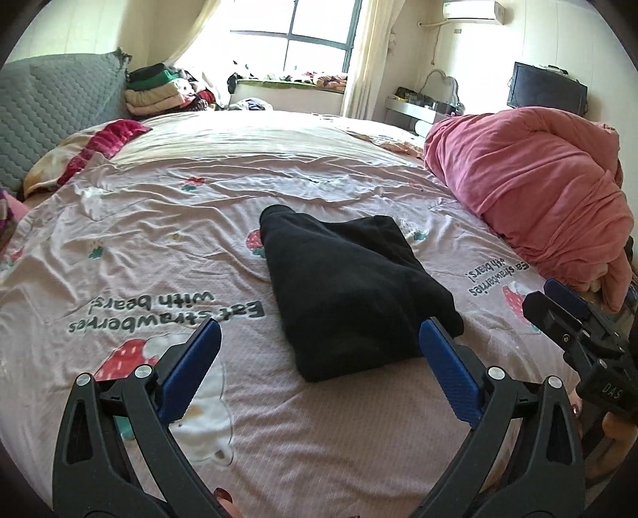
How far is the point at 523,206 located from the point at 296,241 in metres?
0.547

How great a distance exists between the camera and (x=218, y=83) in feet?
6.083

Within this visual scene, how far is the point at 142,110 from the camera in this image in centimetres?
121.6

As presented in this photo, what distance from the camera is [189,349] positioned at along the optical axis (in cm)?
8.3

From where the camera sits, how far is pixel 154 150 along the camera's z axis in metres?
0.666

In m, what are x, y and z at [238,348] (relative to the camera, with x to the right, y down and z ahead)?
(-0.082, 0.096, 0.229)

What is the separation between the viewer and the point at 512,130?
44.3 cm

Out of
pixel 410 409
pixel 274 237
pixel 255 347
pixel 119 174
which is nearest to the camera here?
pixel 410 409

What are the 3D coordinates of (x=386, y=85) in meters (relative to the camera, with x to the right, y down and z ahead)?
(0.876, -2.167, 2.518)

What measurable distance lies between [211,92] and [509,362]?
2519 mm

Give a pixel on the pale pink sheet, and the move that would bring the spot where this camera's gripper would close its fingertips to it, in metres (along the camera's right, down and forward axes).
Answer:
(168, 223), offset (-0.261, -0.088, 0.238)

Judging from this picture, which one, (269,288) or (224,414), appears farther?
(269,288)

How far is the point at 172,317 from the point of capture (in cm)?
24.0

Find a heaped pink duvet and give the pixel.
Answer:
(530, 191)

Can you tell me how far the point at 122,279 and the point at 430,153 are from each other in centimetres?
97.0

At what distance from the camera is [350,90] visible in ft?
7.899

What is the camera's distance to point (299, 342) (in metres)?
0.204

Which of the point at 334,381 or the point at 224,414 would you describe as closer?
the point at 224,414

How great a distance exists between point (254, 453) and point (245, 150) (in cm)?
77.0
